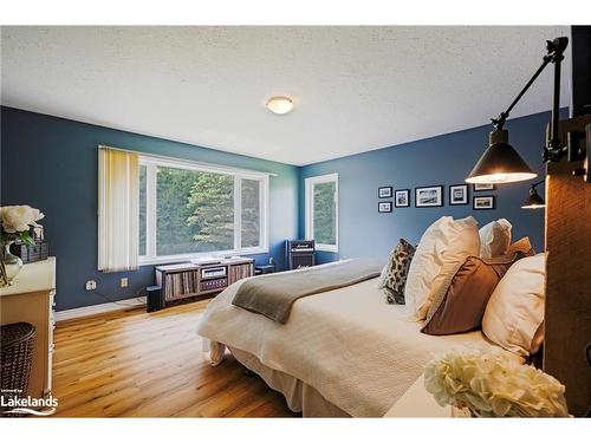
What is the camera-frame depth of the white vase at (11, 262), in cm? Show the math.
Edges: (10, 242), (10, 285)
Physical span parallel to the image plane ≈ 25.9 cm
Span in the image = 285 - 242 = 43 px
Focal length ≈ 260 px
Distance from the camera = focal length · physical span / span in the image = 260 · 25.9 / 43 = 156.6 cm
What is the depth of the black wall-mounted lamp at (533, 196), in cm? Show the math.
Edges: (538, 180), (538, 209)
Physical span parallel to the image plane ≈ 22.7 cm
Span in the image = 209 - 180 = 29 px
Distance from the camera = focal length · physical span / span in the image = 260 · 22.7 / 29 = 203.5 cm
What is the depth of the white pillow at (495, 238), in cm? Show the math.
Edges: (495, 220), (495, 258)
Physical span parallel to the image plane ≈ 22.1 cm
Span in the image = 258 - 220 = 38 px
Distance from the camera = focal length · physical span / span in the image = 260 · 22.1 / 38 = 151.2 cm
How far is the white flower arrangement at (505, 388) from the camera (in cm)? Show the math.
Edges: (424, 384), (563, 385)
Physical span parallel to the image plane ≈ 28.3 cm
Span in the image = √((563 - 424)² + (385 - 384)²) = 139 px
Distance from the camera = focal length · physical span / span in the image = 260 · 28.3 / 139 = 52.9 cm
